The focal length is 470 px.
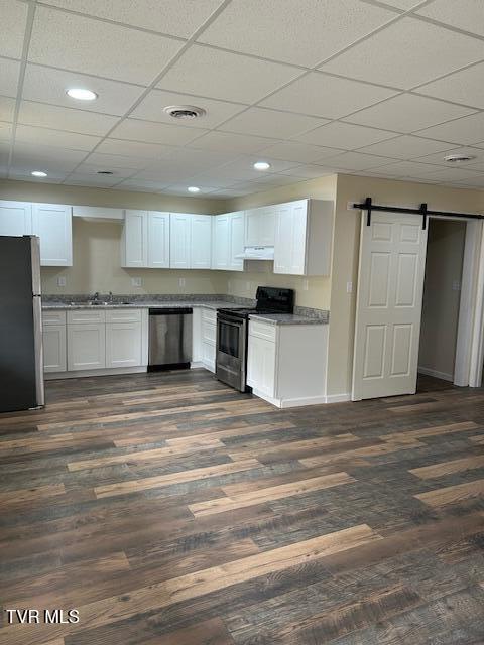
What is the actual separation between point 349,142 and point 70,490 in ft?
10.5

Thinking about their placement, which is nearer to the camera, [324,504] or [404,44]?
[404,44]

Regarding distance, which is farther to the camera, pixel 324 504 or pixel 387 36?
pixel 324 504

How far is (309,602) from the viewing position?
212cm

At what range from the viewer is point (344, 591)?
7.20ft

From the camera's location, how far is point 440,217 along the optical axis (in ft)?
17.9

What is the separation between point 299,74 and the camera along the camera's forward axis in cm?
236

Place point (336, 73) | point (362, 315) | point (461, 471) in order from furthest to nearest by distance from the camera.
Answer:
point (362, 315)
point (461, 471)
point (336, 73)

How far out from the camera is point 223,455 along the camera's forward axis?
3.71 metres

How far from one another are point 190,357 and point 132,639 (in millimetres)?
4848

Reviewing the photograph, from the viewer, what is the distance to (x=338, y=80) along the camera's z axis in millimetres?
2414

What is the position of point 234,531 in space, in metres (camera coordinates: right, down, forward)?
(-0.04, 1.19, 2.67)

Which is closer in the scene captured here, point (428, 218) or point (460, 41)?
point (460, 41)

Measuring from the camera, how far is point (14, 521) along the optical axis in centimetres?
269

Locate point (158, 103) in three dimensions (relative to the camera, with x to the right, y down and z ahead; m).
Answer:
(-0.51, -1.34, 2.85)

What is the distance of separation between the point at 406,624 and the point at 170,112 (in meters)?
3.05

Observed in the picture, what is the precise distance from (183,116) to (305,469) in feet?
8.64

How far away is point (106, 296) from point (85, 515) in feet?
14.0

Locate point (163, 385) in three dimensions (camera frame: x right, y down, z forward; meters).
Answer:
(-0.96, 0.77, 5.74)

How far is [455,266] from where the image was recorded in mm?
6188

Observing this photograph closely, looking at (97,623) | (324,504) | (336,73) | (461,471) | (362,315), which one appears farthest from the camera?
(362,315)

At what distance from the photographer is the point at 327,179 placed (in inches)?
197

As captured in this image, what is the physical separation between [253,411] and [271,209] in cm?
237
